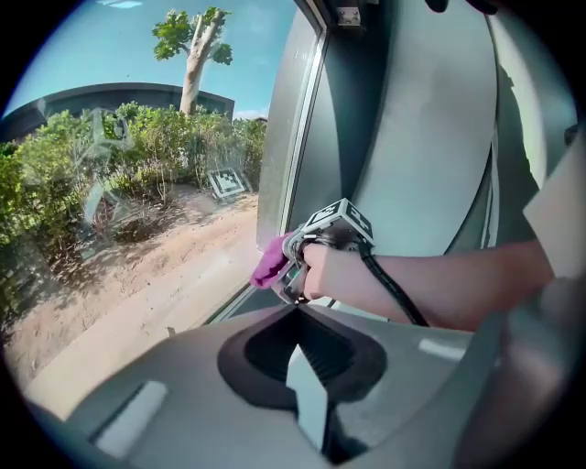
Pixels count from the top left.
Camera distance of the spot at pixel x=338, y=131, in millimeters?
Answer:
196 mm.
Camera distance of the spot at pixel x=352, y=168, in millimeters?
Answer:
227 mm.
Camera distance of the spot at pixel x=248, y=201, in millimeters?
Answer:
1180 mm.
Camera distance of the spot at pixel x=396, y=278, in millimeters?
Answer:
111 mm.
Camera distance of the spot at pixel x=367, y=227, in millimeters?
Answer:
184 mm.
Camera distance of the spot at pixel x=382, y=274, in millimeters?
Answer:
118 mm.
